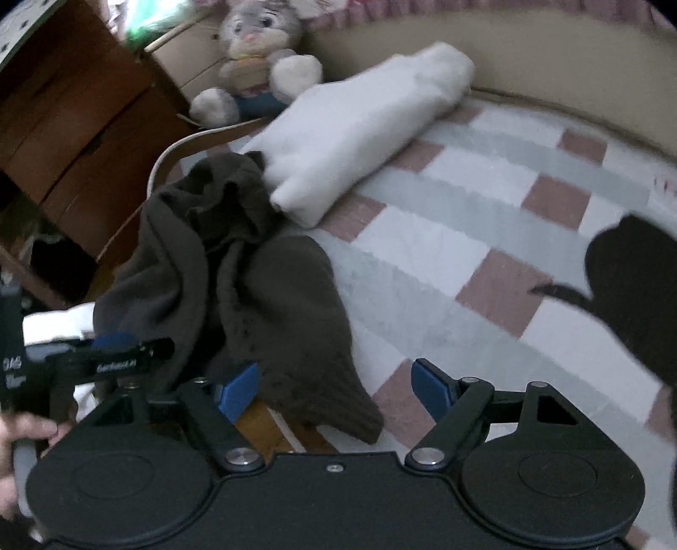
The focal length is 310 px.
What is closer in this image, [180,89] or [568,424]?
[568,424]

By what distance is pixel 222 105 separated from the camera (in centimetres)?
60.5

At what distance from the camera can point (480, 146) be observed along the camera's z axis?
0.343 meters

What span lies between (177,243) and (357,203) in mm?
224

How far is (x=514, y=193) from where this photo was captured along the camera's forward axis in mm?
285

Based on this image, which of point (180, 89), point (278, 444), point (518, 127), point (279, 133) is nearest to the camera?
point (278, 444)

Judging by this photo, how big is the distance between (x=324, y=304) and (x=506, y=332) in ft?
0.507

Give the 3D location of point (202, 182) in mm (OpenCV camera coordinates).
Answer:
(-183, -158, 396)

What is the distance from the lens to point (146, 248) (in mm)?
350

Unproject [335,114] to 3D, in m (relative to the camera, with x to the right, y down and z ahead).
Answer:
(0.005, -0.244, 0.377)

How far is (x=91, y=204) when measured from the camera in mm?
488

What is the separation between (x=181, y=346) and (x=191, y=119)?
24.43 inches

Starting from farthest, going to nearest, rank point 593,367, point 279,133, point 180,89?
point 180,89 → point 279,133 → point 593,367

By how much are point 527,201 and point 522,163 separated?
0.069 m

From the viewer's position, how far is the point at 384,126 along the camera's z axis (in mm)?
358

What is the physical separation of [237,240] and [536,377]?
331mm

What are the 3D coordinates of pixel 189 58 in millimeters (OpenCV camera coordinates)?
(-383, -633, 597)

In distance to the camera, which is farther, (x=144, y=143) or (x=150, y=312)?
(x=144, y=143)

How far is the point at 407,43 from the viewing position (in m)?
0.450

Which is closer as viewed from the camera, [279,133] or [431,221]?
[431,221]

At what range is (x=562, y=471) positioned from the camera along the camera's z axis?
4.2 cm

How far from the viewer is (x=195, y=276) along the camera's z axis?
325mm

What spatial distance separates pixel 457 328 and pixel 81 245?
28.16 inches
